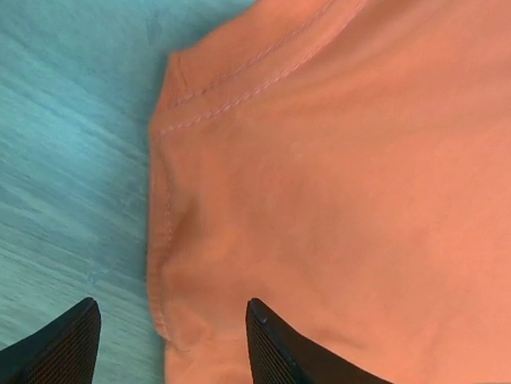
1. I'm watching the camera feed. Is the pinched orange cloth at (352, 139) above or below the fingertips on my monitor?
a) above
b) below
a) above
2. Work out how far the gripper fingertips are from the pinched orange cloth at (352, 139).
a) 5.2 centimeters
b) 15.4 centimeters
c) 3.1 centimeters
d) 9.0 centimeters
d) 9.0 centimeters
